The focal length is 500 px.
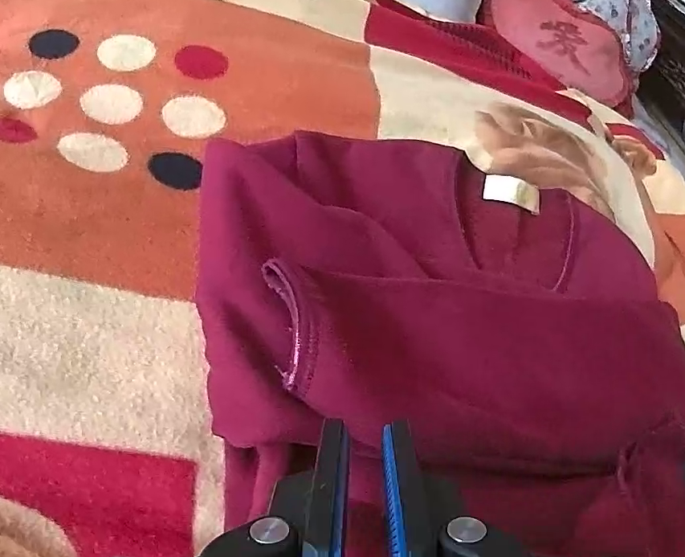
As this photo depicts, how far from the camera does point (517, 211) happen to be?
0.33 metres

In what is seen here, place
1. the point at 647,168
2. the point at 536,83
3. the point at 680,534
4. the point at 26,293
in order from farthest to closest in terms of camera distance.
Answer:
1. the point at 647,168
2. the point at 536,83
3. the point at 680,534
4. the point at 26,293

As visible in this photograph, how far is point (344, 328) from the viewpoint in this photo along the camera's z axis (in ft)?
0.66

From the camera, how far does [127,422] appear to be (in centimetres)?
18.7

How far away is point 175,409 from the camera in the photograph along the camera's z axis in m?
0.20

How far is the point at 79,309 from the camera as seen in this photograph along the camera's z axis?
0.668 feet

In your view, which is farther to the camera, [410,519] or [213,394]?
[213,394]

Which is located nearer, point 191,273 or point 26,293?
point 26,293

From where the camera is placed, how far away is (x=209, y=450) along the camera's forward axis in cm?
19.6

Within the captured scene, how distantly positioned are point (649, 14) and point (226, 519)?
1.39 m

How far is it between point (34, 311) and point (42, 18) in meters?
0.22

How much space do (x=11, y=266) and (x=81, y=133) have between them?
95 millimetres

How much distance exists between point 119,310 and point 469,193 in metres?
0.23

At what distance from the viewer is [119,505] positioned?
165 millimetres

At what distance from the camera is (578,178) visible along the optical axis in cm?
37.4

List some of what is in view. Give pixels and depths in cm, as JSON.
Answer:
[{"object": "maroon sweater", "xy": [449, 316], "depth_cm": 25.2}]

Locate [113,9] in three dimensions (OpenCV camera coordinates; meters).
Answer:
(-0.162, -0.193, 0.287)

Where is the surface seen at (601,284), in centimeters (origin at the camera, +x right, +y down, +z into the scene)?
(19.5, 0.2, 33.8)
